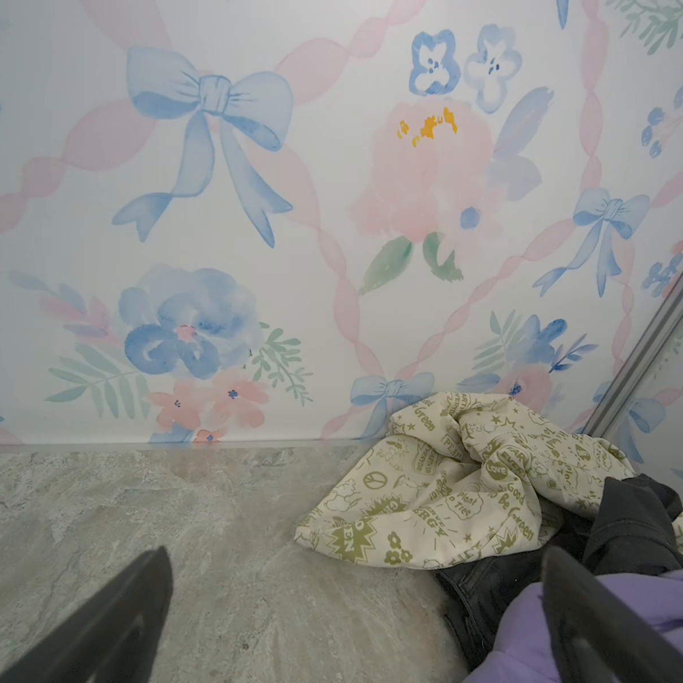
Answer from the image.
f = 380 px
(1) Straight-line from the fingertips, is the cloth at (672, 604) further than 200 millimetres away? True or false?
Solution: True
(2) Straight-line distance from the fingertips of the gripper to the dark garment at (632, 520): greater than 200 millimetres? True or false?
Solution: True
